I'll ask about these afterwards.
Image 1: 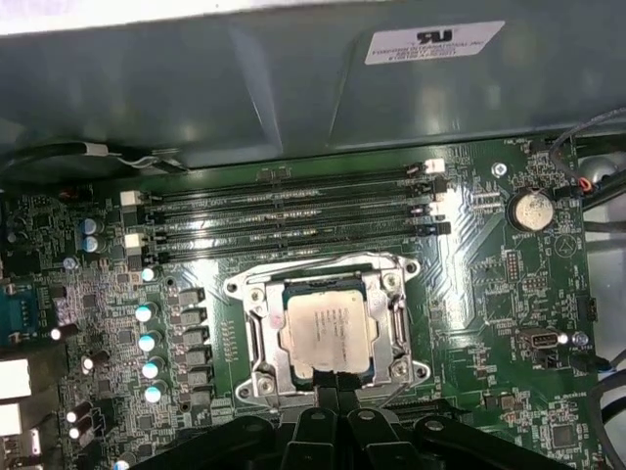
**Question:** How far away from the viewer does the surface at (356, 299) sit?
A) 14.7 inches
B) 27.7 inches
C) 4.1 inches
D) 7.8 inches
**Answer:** D

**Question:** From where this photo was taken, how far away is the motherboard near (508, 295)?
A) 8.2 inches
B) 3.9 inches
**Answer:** A

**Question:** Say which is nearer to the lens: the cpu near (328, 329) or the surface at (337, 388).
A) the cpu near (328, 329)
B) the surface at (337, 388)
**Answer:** B

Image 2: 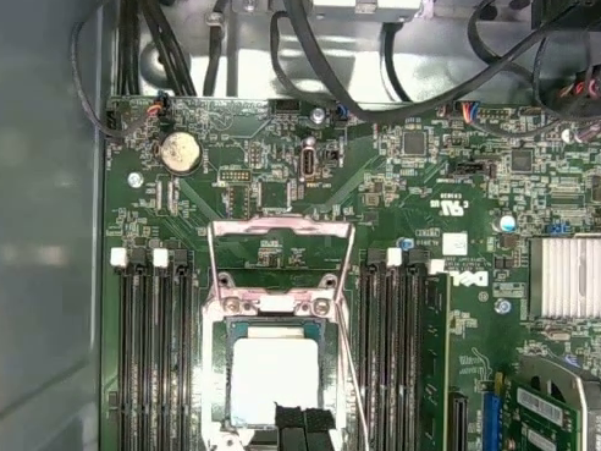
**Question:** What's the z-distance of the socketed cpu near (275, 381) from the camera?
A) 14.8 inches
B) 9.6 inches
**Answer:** B

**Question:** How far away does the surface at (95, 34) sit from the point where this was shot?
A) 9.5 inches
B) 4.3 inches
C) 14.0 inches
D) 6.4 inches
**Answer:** A

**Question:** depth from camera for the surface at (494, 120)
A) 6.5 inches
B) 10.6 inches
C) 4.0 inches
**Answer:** B

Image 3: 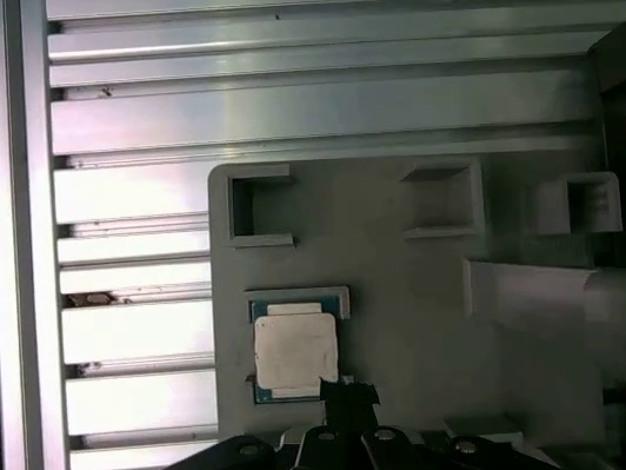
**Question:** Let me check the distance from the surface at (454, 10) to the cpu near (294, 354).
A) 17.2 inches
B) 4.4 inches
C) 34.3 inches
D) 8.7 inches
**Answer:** D

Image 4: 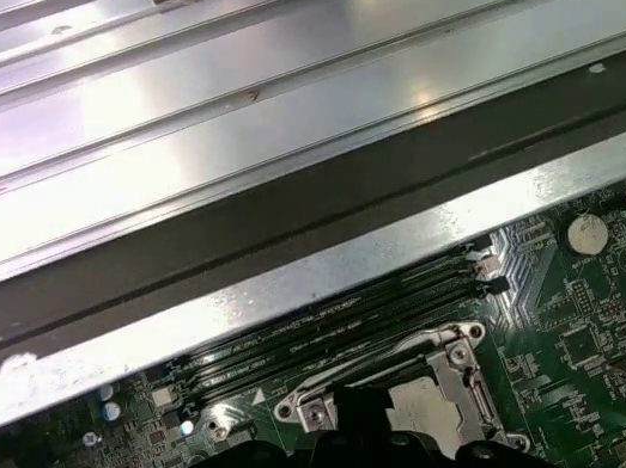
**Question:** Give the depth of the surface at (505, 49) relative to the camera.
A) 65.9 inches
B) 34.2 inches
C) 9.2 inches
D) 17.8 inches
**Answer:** C

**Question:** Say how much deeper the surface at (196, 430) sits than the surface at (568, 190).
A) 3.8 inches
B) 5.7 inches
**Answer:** B

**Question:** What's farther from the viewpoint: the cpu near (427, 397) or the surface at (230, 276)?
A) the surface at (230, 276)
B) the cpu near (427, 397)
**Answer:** B

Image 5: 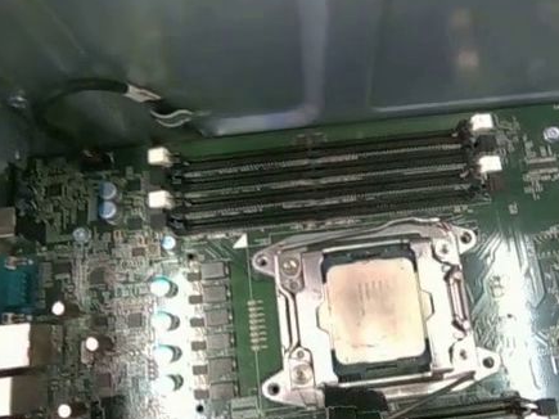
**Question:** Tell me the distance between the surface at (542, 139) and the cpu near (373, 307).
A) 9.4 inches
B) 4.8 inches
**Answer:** B

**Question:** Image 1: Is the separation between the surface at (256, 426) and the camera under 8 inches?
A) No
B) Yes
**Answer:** B

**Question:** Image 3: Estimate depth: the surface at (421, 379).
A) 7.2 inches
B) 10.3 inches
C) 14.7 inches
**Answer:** B

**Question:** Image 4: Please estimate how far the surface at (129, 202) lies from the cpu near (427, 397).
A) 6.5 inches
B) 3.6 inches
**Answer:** A

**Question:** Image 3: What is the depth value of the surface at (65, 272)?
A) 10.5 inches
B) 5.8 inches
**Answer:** A

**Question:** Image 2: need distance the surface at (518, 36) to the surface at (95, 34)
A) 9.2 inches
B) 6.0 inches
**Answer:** A

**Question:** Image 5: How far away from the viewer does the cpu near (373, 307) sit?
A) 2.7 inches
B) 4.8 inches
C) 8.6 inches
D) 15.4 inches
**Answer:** C

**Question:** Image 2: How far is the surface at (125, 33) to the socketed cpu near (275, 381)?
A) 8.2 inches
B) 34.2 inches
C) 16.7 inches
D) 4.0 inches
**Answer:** A

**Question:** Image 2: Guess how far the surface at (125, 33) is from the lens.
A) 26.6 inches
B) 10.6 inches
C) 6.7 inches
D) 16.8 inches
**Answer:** B

